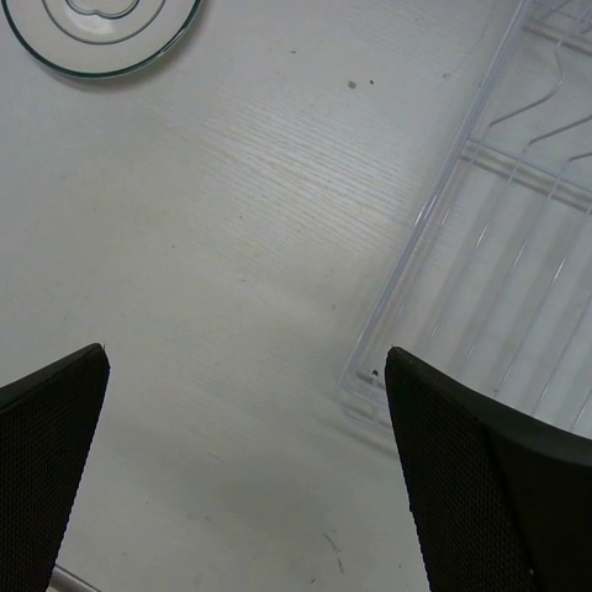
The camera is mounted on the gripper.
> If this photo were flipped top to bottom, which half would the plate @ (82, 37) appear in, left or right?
left
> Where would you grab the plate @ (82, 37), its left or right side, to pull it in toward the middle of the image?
right
